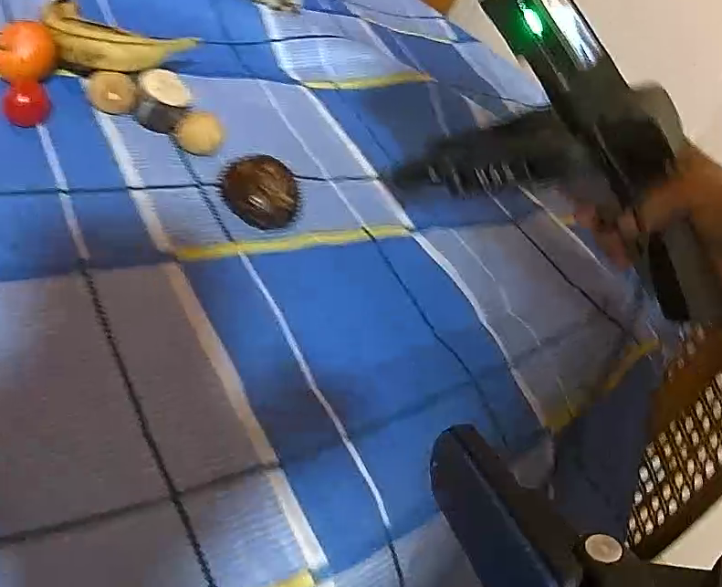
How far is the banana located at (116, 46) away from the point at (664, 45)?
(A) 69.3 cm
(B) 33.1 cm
(A)
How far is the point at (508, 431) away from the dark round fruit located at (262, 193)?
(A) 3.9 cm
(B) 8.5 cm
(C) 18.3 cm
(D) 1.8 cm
(C)
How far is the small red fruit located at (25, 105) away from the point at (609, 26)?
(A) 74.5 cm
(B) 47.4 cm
(A)
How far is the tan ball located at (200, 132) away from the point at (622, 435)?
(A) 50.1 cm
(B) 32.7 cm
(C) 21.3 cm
(B)
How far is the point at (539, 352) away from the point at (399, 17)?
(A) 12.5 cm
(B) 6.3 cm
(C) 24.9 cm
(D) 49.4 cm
(D)
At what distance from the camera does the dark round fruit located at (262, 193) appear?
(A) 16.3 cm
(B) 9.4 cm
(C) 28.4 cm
(C)
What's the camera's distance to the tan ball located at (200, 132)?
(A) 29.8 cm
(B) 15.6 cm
(A)
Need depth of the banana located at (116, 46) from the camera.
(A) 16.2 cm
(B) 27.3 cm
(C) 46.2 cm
(B)
